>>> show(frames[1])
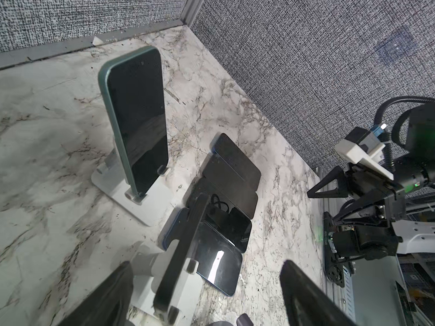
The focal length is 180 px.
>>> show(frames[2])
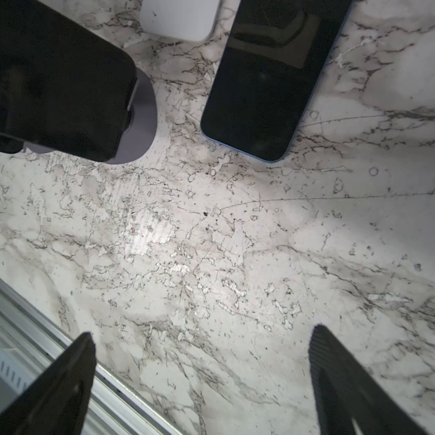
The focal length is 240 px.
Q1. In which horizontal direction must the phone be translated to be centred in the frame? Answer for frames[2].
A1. left

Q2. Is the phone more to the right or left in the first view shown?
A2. left

